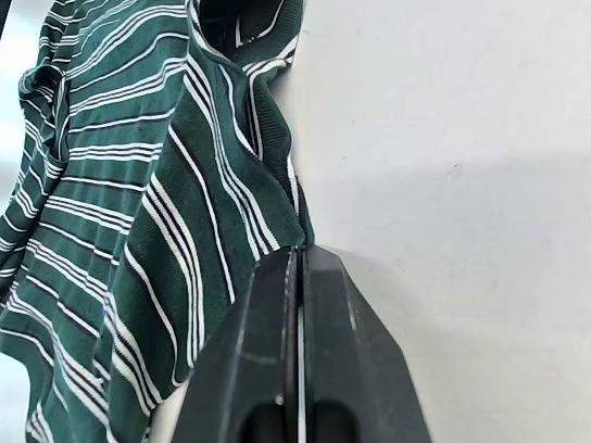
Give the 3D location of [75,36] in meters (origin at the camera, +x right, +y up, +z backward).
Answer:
(-0.206, 0.173, -0.319)

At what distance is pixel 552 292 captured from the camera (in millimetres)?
71

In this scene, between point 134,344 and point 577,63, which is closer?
point 577,63

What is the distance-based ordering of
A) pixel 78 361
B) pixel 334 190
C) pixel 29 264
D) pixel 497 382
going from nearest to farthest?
pixel 497 382
pixel 334 190
pixel 78 361
pixel 29 264

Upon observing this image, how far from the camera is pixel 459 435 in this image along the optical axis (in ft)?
0.244

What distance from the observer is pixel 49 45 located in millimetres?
348

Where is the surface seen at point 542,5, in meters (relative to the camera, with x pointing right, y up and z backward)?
(0.060, 0.052, -0.085)

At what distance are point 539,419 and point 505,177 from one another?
54mm

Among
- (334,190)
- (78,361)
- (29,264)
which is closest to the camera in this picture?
(334,190)

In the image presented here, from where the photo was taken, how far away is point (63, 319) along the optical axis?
0.197 meters

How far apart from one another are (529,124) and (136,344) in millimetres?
144

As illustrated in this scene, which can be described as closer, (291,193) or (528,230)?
(528,230)

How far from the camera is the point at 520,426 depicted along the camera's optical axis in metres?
0.069

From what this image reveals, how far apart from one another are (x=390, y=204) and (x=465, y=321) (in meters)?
0.036

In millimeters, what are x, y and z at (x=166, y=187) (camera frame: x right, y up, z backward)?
(-50, 13, -130)

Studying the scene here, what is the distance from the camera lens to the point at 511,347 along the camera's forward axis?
7.3 centimetres

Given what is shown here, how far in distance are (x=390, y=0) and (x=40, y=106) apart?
343 millimetres

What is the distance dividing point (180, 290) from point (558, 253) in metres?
0.118

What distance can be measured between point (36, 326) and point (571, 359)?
296 millimetres

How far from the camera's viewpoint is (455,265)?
8.3 cm

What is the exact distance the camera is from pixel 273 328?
6.1cm

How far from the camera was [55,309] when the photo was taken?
0.212 meters
